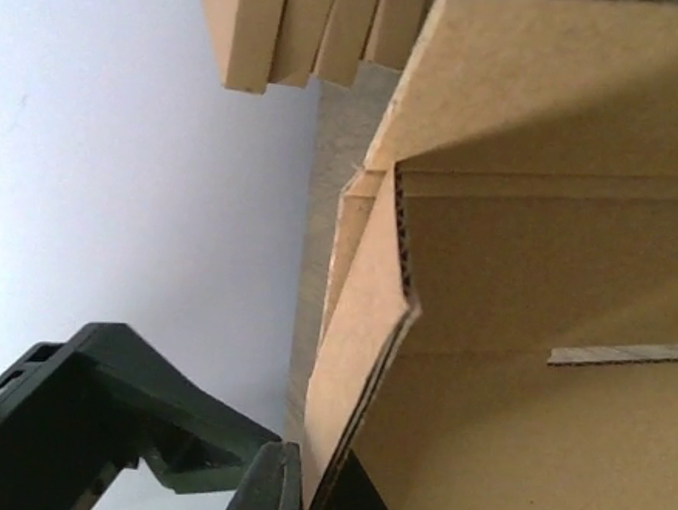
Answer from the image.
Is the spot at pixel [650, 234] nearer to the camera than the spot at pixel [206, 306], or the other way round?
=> The spot at pixel [650, 234].
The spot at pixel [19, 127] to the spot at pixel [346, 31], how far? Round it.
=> 38 centimetres.
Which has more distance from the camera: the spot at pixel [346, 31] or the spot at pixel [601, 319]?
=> The spot at pixel [346, 31].
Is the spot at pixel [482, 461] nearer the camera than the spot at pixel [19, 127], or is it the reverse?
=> The spot at pixel [482, 461].
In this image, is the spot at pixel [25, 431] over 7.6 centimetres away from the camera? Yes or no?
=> Yes.
